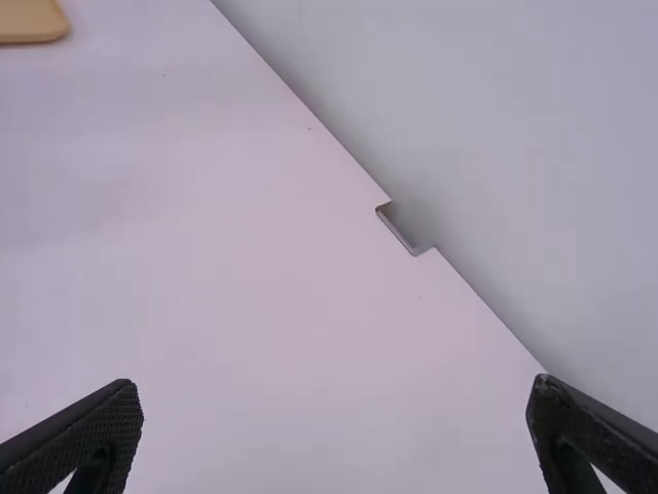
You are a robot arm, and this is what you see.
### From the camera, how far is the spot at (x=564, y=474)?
Approximately 3.2 inches

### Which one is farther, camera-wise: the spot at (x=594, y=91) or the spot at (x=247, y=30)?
The spot at (x=247, y=30)

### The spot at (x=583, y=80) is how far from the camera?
Approximately 10.9 inches

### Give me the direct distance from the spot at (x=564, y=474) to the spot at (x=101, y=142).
Approximately 15.7 inches

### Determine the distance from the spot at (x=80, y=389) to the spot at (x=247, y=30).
Approximately 20.0 inches

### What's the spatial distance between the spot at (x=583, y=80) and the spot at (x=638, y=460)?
Approximately 11.5 inches

